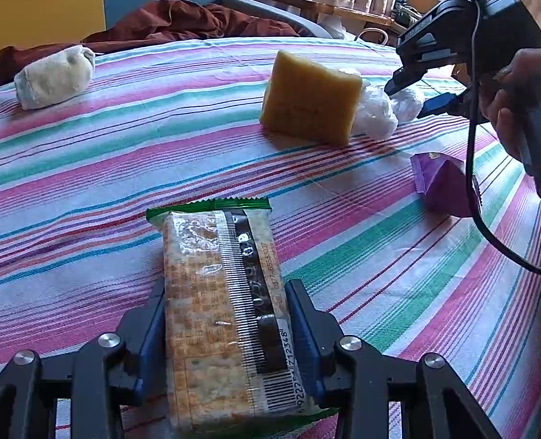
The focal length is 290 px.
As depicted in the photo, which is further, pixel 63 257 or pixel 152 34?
pixel 152 34

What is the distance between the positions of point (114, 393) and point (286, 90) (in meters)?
0.193

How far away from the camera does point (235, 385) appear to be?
77 millimetres

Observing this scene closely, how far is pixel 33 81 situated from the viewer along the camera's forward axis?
157 mm

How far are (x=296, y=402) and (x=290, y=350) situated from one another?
0.059ft

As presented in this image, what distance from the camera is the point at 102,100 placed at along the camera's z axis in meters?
0.204

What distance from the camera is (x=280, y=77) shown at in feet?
0.596

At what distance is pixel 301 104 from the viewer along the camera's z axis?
193 millimetres

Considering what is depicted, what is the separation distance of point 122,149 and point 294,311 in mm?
147

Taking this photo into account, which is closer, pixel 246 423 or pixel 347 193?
pixel 246 423

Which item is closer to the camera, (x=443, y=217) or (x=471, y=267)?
(x=471, y=267)

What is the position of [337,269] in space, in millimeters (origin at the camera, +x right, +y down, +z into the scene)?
(34, 25, 142)

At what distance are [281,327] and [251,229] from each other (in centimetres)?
4.3

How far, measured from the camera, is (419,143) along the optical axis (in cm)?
25.6

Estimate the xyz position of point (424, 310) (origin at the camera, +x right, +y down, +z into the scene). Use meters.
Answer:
(0.082, 0.048, 0.134)

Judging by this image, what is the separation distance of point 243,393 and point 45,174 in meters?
0.166

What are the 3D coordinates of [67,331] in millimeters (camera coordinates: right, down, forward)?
(-80, 47, 91)

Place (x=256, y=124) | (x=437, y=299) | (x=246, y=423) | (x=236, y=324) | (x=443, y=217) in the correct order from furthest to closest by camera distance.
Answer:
(x=256, y=124) → (x=443, y=217) → (x=437, y=299) → (x=236, y=324) → (x=246, y=423)

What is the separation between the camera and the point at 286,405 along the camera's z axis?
75 millimetres

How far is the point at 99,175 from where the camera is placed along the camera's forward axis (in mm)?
150

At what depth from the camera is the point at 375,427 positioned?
0.161 feet

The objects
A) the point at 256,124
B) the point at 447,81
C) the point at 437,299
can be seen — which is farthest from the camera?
the point at 447,81

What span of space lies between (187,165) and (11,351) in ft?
0.464
